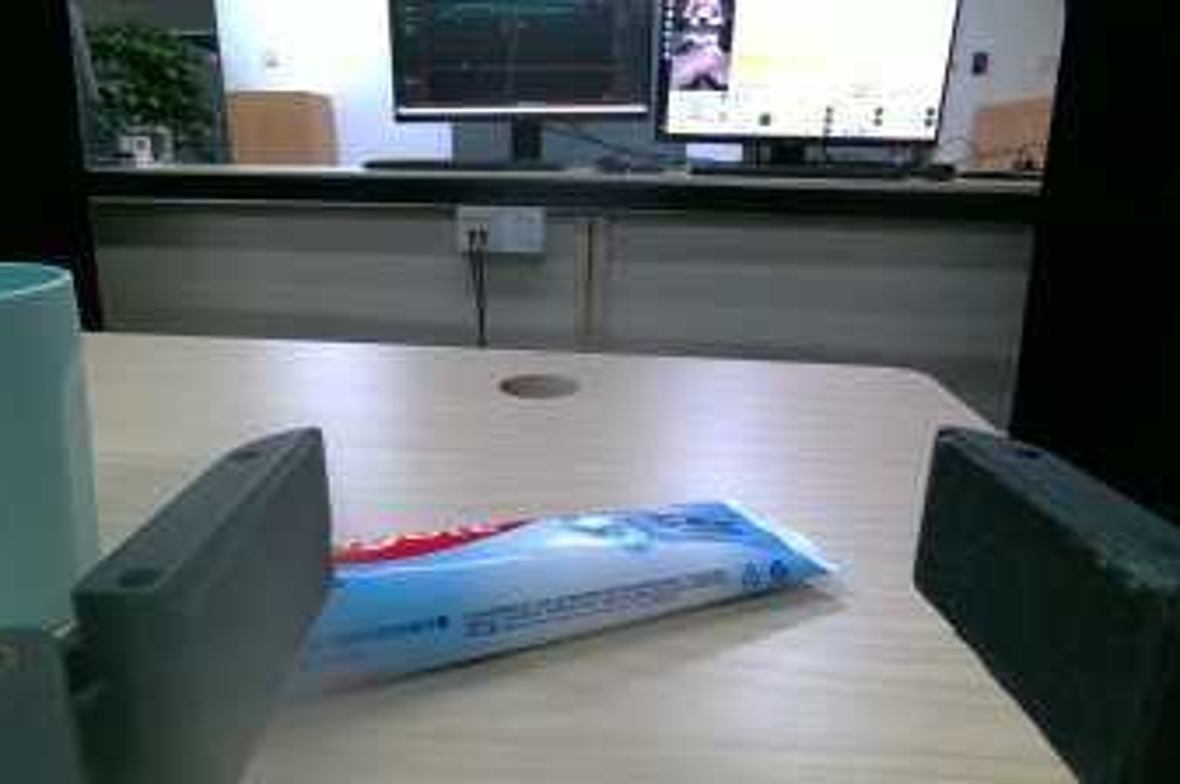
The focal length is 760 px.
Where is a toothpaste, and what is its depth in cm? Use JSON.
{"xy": [463, 593], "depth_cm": 20.2}
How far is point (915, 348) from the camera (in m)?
1.440
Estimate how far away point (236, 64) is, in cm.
284.1
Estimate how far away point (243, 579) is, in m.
0.073
